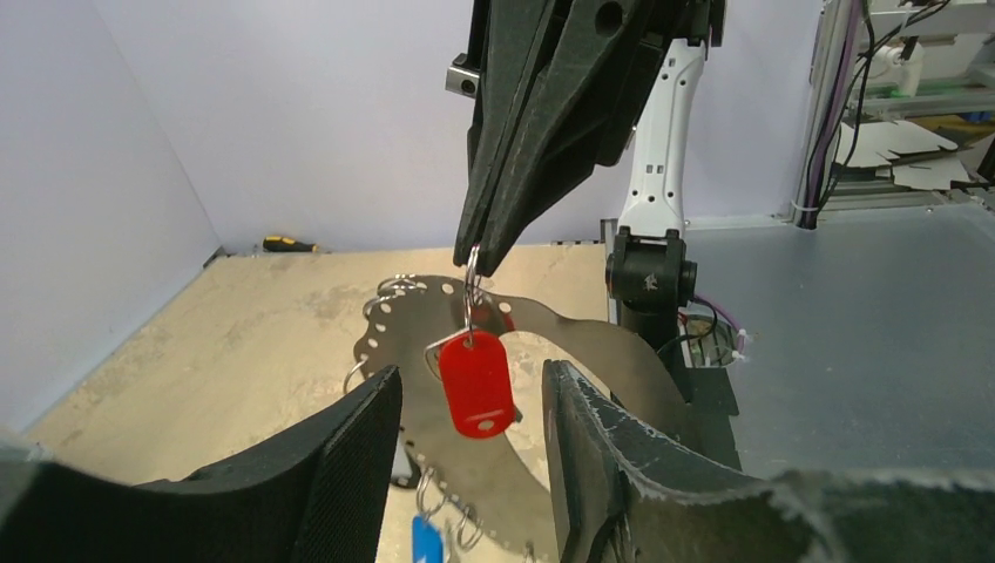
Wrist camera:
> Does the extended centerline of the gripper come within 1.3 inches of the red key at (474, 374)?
yes
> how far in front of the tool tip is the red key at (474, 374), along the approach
Close to 0.7 centimetres.
